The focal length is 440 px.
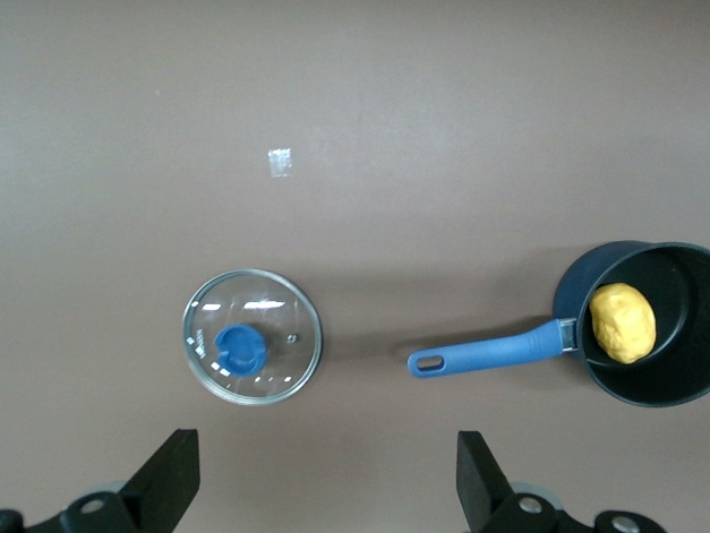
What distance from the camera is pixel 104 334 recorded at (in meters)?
0.55

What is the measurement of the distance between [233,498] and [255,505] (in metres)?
0.03

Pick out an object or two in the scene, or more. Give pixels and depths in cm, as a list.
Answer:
- small pale scrap (281, 162): 50.4 cm

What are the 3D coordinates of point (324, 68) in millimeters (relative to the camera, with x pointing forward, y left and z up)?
(485, 34, 218)

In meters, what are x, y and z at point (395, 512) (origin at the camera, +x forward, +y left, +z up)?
(0.565, -0.053, -0.321)

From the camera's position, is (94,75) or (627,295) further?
(94,75)

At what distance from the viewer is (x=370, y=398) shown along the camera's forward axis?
54.2 centimetres

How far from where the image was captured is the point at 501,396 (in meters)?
0.53

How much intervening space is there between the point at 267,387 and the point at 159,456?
0.43 meters

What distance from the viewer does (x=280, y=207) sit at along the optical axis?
512 mm

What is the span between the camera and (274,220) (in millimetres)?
515

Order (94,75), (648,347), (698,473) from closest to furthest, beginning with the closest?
(648,347) < (94,75) < (698,473)

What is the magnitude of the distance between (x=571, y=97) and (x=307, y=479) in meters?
0.56

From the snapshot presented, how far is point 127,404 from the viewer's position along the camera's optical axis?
1.845 ft

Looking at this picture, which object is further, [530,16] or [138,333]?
[138,333]

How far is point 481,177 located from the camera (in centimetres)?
49.4

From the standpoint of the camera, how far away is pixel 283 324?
53.3cm

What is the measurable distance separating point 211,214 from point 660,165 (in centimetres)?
51.1
